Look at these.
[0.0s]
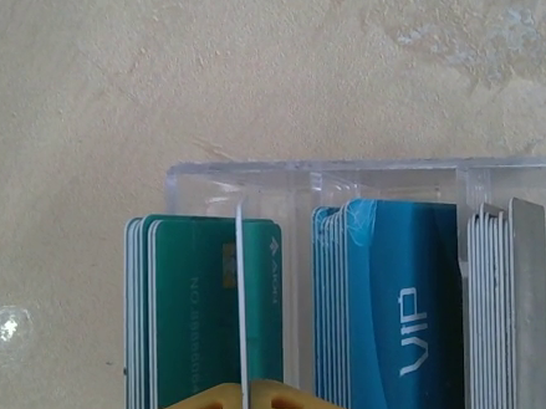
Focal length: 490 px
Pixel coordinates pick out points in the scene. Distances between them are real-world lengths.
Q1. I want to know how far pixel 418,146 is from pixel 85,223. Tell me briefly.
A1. roughly 0.124 m

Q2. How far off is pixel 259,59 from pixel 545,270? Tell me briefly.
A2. Estimated: 0.115 m.

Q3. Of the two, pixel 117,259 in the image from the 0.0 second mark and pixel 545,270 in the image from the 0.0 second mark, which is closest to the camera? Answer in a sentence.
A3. Pretty sure it's pixel 545,270 in the image from the 0.0 second mark.

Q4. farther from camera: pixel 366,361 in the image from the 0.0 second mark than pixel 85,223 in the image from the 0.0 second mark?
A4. No.

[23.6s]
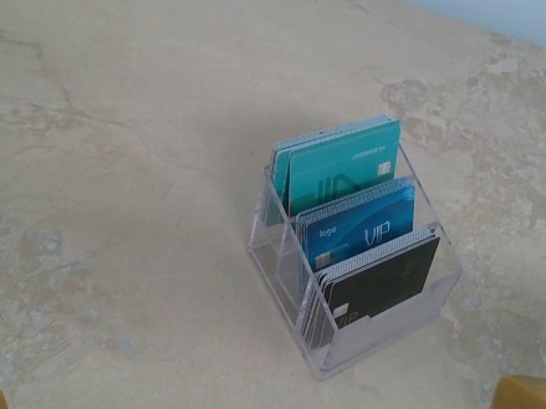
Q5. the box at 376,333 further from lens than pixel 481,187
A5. No.

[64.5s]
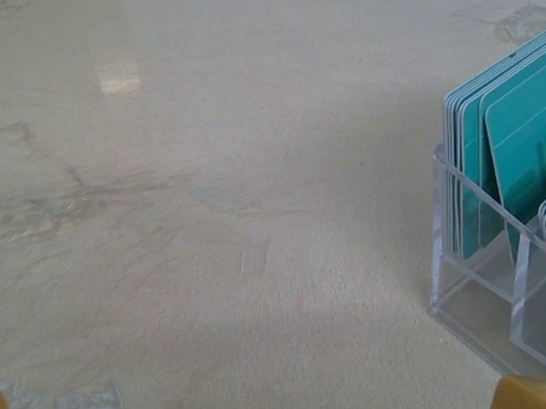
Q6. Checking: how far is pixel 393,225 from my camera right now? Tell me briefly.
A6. That's 0.211 m.

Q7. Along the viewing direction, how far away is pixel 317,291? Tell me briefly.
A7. Maybe 0.189 m.

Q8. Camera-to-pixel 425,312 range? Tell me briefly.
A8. 0.184 m.

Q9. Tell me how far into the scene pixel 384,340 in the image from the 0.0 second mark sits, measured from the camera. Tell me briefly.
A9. The depth is 0.112 m.

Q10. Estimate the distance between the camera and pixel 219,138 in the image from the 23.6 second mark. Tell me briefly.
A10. About 0.361 m.

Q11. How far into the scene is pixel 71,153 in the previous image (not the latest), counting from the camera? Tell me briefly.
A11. 0.317 m, roughly.

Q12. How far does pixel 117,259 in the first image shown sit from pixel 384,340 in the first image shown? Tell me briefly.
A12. Around 0.107 m.

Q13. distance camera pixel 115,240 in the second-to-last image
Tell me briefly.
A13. Roughly 0.295 m from the viewpoint.

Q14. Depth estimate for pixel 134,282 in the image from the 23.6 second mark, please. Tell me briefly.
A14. It's about 0.285 m away.

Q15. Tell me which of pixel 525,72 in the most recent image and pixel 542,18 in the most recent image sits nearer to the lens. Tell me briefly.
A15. pixel 525,72 in the most recent image

